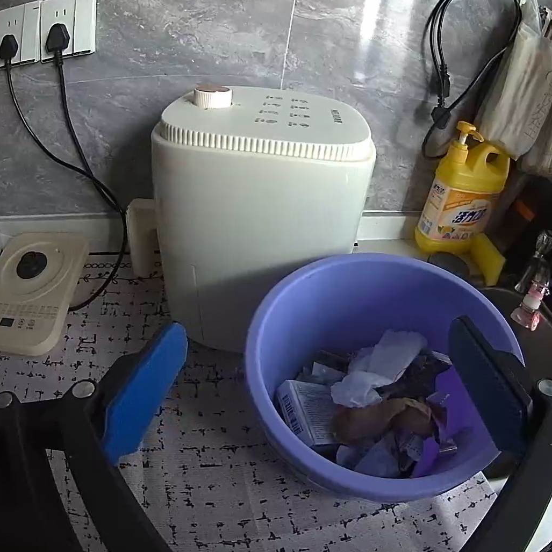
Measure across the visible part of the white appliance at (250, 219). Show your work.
Physical span ≈ 17.9 cm
Opposite edges: (156, 215), (358, 224)
Span in pixels = sqrt((358 - 156)^2 + (224 - 215)^2) = 202 px
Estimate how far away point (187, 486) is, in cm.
21.7
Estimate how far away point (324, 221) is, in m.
0.269
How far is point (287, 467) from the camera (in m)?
0.255
